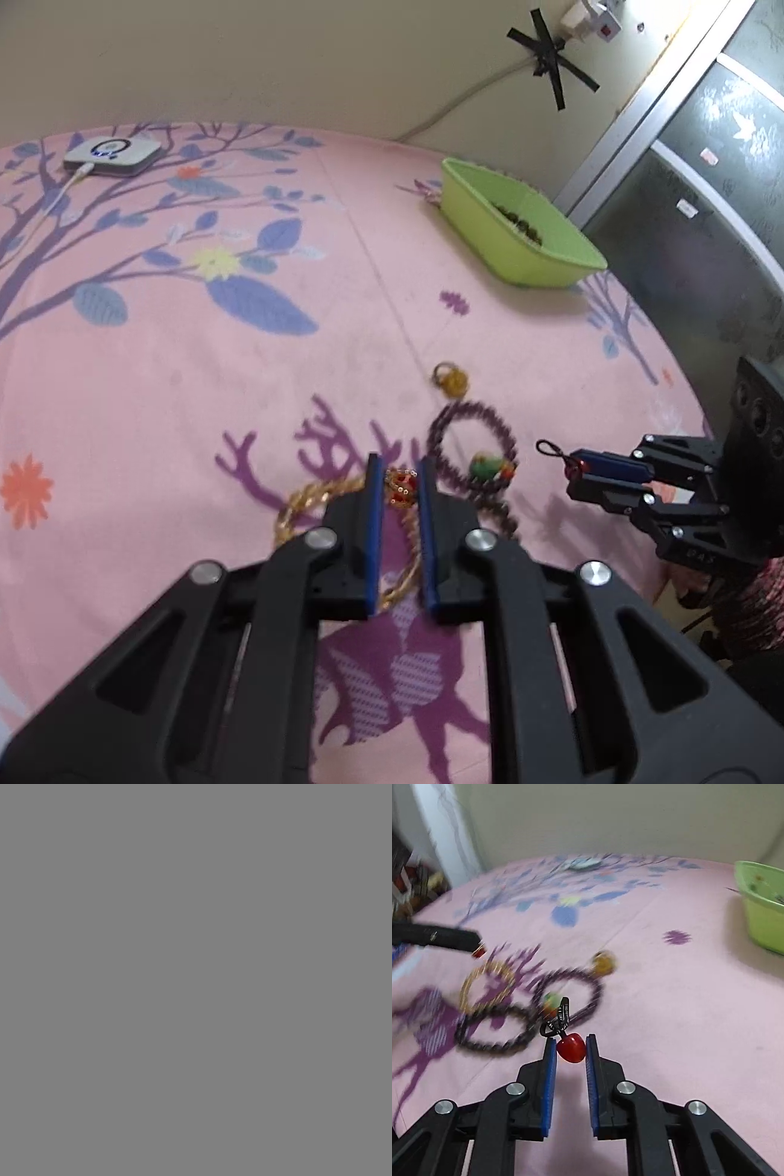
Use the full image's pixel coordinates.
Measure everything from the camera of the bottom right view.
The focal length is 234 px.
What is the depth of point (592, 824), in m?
0.467
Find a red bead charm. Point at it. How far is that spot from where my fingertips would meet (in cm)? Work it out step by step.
Where the fingertips would meet: at (571, 1051), depth ≈ 12.9 cm
Red bead charm: at (570, 1050), depth ≈ 11.7 cm
Ahead = object depth - fingertip depth = 11.7 - 12.9 = -1.2 cm
Right of the fingertips ≈ -0.1 cm
Down from the fingertips ≈ -0.4 cm
Straight-line distance = √(ahead² + right² + down²) = √((-1.2)² + (-0.1)² + (-0.4)²) = 1.3 cm
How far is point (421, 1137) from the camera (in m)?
0.050
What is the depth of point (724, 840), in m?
0.312
